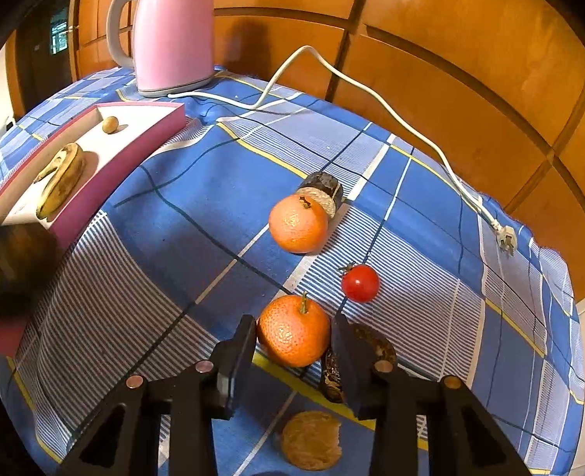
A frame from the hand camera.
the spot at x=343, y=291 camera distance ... 153 mm
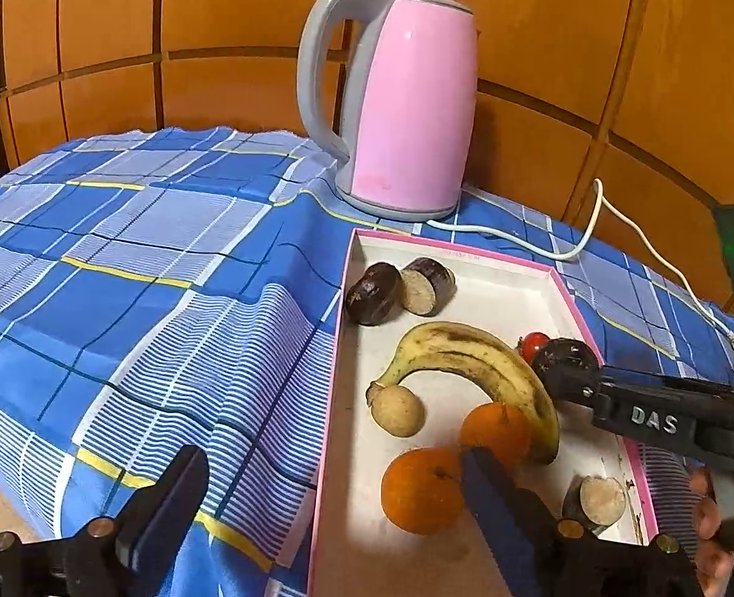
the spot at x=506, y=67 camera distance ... 426 mm
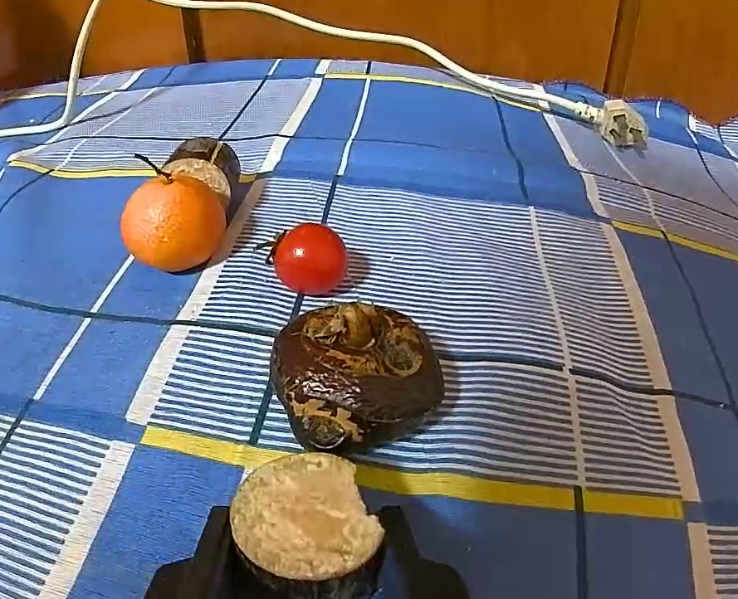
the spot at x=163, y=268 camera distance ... 186 mm
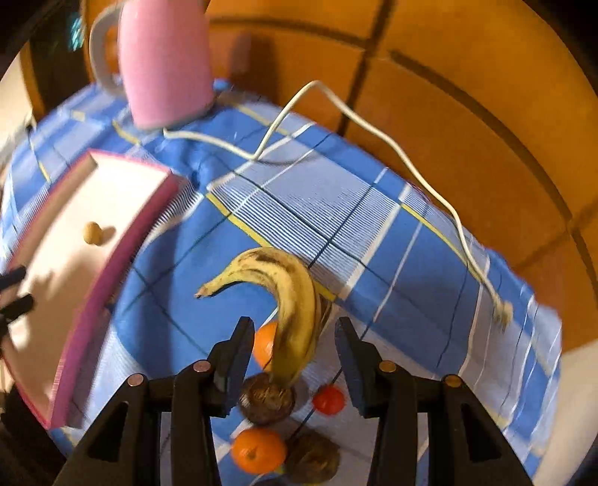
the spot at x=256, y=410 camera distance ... 137 mm
